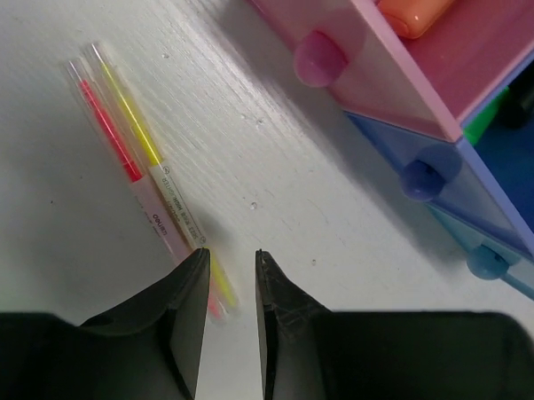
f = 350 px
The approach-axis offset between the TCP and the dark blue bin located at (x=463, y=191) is 1.3 centimeters.
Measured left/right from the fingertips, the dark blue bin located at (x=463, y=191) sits 9.2 centimeters to the right.
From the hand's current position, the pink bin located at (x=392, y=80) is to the right.
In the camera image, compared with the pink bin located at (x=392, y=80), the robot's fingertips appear lower.
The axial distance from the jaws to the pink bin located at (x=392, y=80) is 1.6 centimeters.
